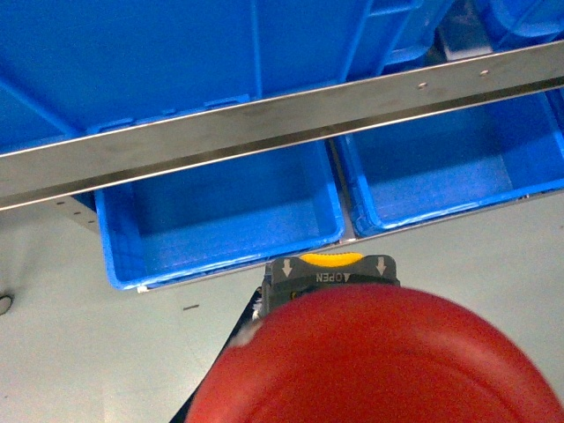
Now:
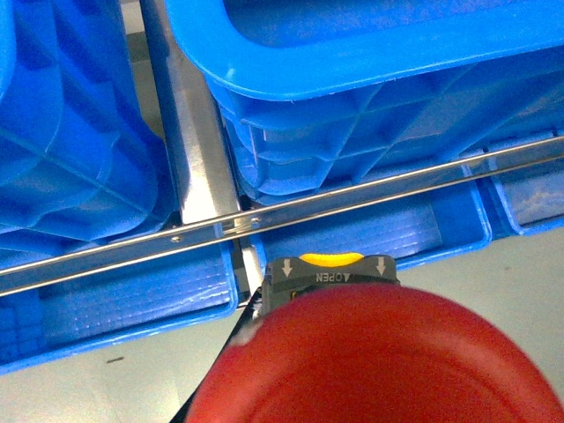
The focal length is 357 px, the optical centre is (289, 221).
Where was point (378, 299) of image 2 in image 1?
on the gripper
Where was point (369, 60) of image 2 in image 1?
out of view
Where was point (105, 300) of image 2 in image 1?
[200, 238]
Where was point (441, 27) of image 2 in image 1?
out of view
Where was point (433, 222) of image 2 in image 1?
[502, 171]
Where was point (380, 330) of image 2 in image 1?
on the gripper
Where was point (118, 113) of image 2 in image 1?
out of view
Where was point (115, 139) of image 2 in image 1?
out of view
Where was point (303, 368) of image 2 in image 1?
on the gripper
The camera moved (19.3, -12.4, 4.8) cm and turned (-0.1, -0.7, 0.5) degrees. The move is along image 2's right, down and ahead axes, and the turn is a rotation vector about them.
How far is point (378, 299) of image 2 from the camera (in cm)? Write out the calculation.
Match in image 1: it moves with the camera, so can't triangulate
Depth ≈ 7.2 cm
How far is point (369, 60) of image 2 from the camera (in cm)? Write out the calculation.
Match in image 1: out of view, so can't triangulate
Depth ≈ 9.9 cm
